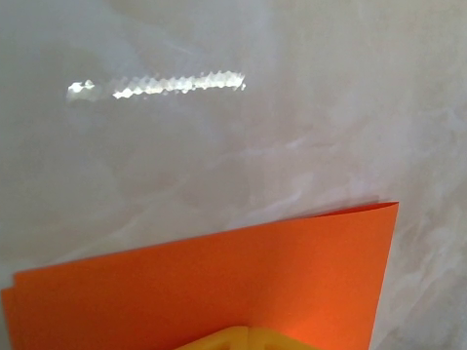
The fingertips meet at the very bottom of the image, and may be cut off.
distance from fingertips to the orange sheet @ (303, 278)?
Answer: Roughly 0.9 inches.
